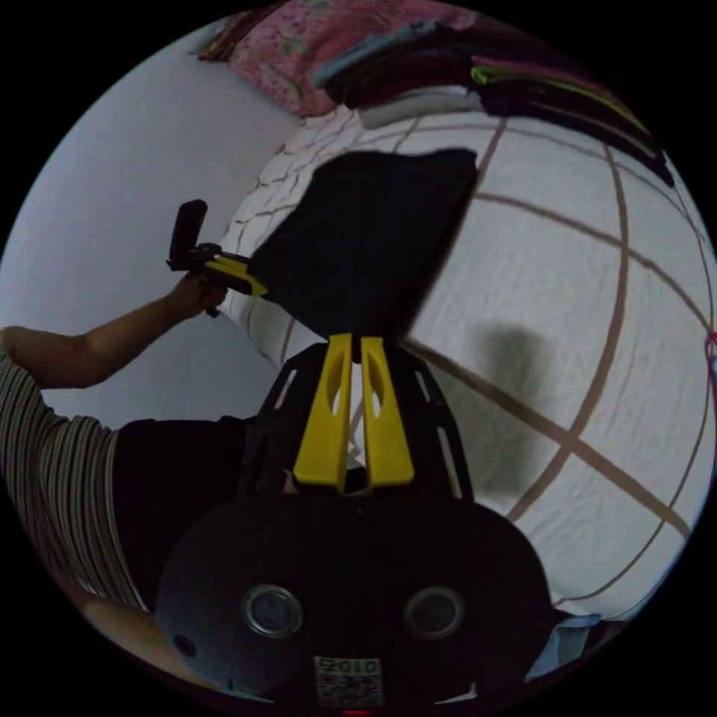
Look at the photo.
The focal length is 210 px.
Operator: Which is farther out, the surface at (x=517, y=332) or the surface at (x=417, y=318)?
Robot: the surface at (x=417, y=318)
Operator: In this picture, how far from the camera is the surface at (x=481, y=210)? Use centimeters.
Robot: 19.0 cm
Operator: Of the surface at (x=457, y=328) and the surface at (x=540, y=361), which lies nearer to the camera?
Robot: the surface at (x=540, y=361)
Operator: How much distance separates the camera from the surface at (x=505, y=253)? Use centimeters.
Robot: 17.6 cm
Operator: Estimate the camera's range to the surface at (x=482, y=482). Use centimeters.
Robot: 16.4 cm
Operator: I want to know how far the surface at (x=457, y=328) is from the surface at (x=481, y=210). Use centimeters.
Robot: 16.1 cm
